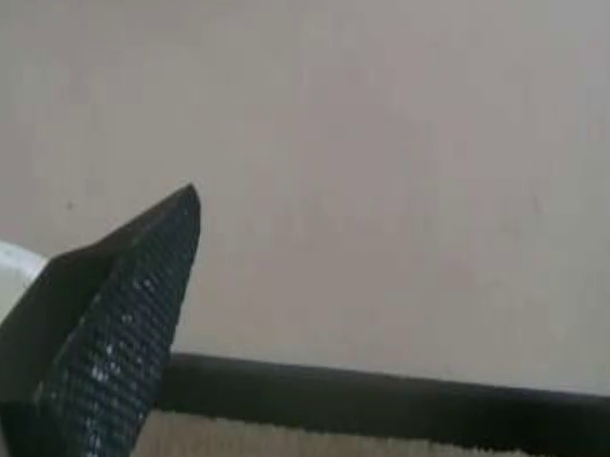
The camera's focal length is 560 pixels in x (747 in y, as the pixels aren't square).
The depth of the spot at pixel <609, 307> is 46.4 cm.
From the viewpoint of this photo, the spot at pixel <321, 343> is 53.6 cm away.
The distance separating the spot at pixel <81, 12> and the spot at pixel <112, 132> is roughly 7.4 cm.
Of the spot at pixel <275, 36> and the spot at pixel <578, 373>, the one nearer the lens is the spot at pixel <275, 36>.
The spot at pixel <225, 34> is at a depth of 42.5 cm.
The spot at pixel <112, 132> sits 47.7 cm from the camera.
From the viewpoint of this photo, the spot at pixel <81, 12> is 43.8 cm away.
